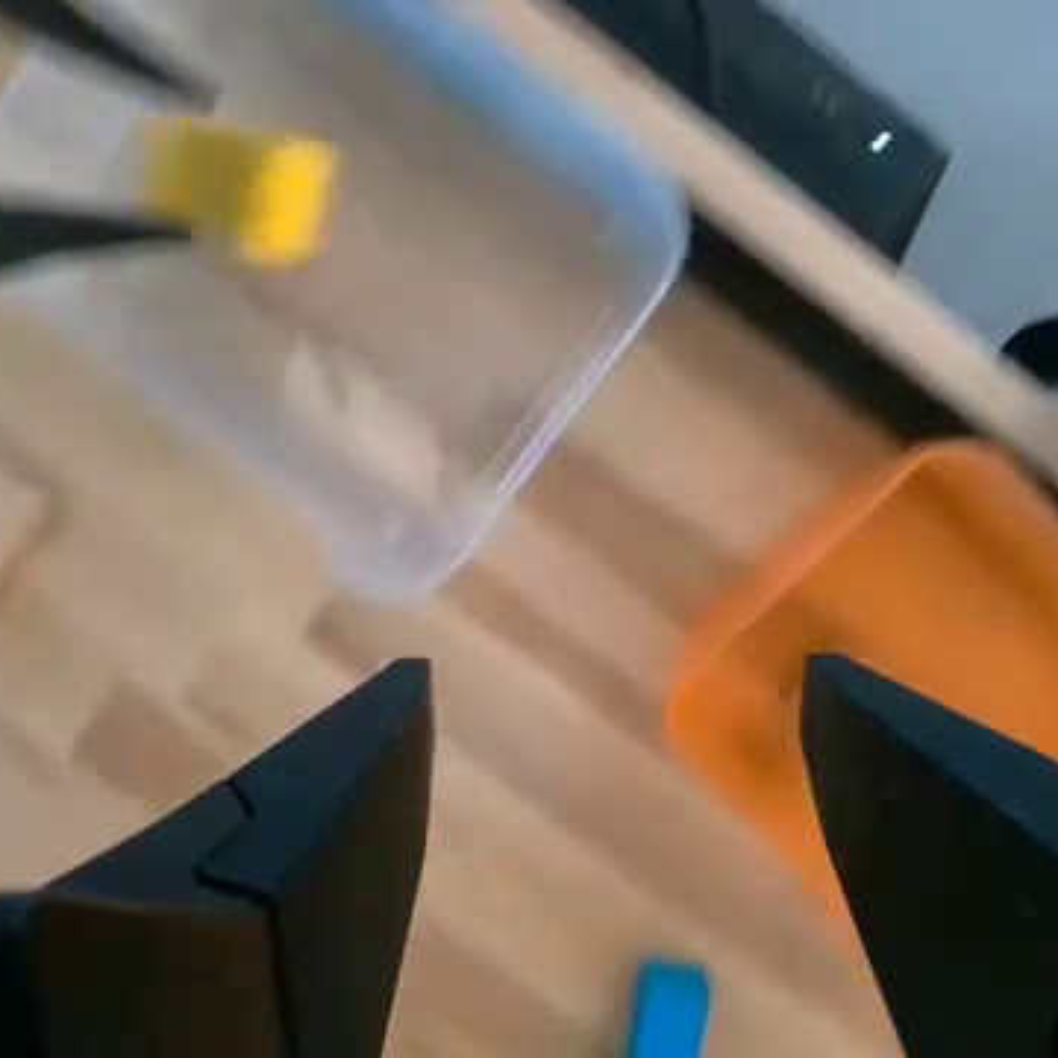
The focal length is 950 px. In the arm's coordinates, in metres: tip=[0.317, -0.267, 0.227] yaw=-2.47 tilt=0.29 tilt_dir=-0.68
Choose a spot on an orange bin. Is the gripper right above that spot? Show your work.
Orange bin: at (941, 577)
Spot straight below the gripper: (607, 532)
Offset right in the image ~ 0.120 m
Offset up in the image ~ -0.016 m
Image right, in the arm's axes = (cos(yaw), sin(yaw)) = (cos(-2.47), sin(-2.47)) = (-0.783, -0.622)
Image up, in the arm's axes = (-sin(yaw), cos(yaw)) = (0.622, -0.783)
Move = offset right * image right + offset up * image up = 0.120 * (-0.783, -0.622) + (-0.016) * (0.622, -0.783) = (-0.104, -0.062) m
Target = tip + move = (0.317, -0.267) + (-0.104, -0.062) = (0.213, -0.329) m
Distance to move = sqrt((-0.104)**2 + (-0.062)**2) = 0.121 m
Lined up (within 0.02 m)? 0.121 >= 0.02, so no
